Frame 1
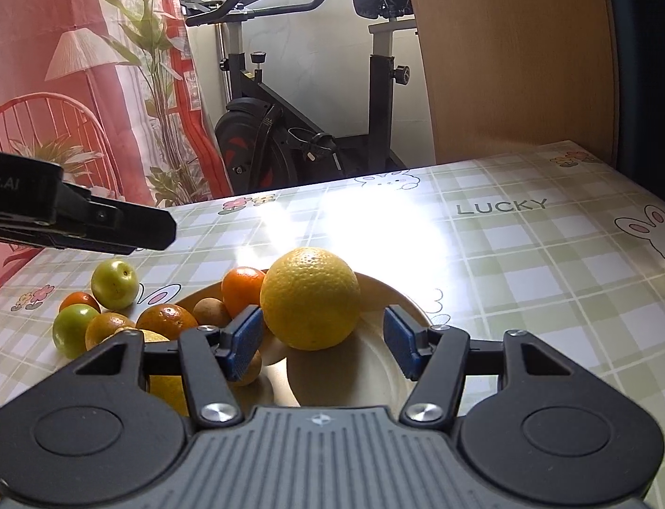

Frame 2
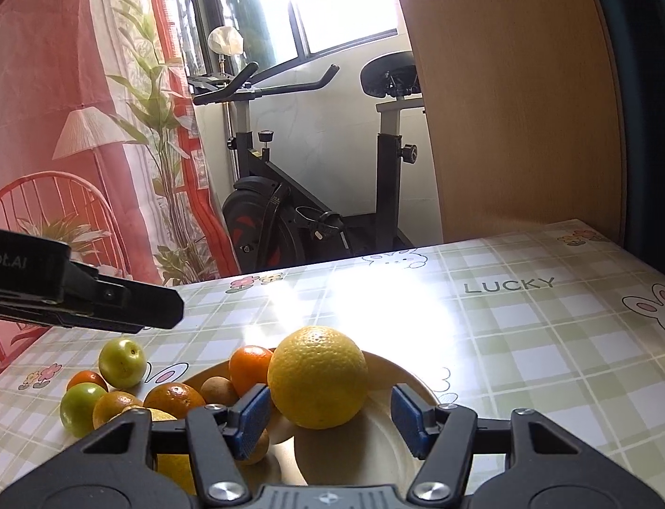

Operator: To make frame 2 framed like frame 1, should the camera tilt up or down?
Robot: Down
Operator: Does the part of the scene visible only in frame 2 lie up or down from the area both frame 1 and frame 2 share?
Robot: Up
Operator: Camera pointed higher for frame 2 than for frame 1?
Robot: Yes
